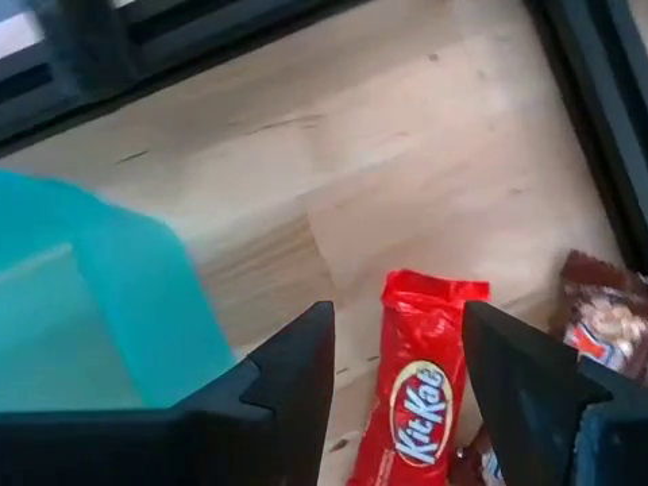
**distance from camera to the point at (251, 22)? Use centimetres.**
Approx. 15 centimetres

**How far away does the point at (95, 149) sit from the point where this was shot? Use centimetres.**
Approx. 17 centimetres

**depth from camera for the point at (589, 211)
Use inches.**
Approx. 6 inches

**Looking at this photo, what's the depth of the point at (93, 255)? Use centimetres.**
Approx. 17 centimetres

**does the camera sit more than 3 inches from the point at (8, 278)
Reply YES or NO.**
YES

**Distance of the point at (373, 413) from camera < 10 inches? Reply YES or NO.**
YES

